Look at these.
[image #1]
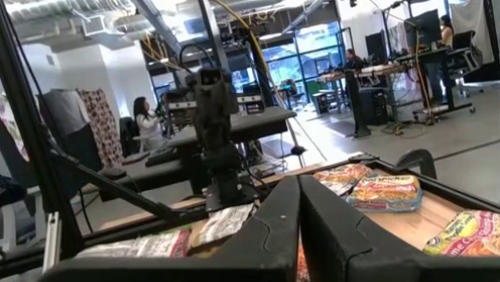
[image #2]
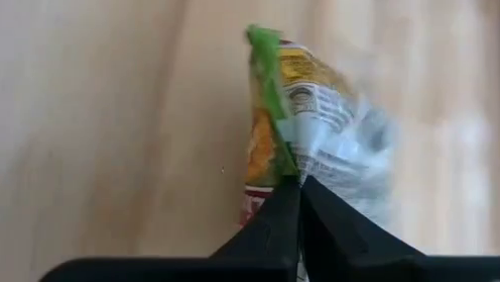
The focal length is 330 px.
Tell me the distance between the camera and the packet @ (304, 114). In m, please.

0.11

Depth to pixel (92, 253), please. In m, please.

0.12

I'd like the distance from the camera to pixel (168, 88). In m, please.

0.14

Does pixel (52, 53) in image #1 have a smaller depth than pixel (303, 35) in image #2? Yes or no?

no

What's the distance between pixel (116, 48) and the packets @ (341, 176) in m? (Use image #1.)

5.07

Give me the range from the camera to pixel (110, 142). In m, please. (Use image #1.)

4.69

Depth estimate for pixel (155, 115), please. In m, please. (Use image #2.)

0.14

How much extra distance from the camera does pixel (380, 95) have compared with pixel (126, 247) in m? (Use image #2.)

0.09

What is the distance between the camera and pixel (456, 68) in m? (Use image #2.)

0.29

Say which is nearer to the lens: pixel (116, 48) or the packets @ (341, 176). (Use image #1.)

packets @ (341, 176)

